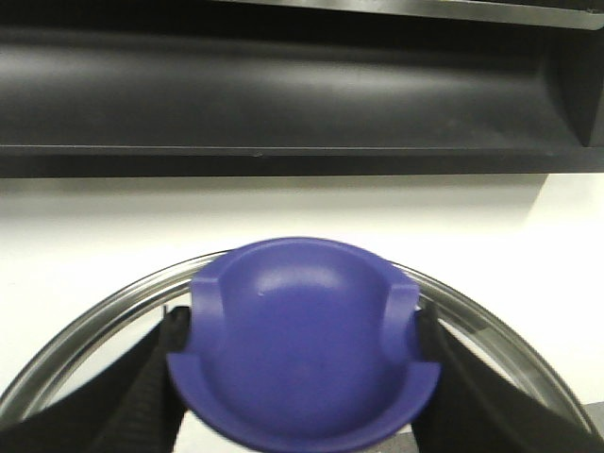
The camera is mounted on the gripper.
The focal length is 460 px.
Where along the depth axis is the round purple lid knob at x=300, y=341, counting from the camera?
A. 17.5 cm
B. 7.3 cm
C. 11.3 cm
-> C
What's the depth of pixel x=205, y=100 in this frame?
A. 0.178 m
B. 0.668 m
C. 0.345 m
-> C
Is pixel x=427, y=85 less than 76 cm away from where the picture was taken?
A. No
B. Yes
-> B
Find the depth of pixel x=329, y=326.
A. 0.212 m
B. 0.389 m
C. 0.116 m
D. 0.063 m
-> C
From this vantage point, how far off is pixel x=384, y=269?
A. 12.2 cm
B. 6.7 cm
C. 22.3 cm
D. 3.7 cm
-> A
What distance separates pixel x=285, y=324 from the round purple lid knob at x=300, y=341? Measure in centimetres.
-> 0.6 cm.
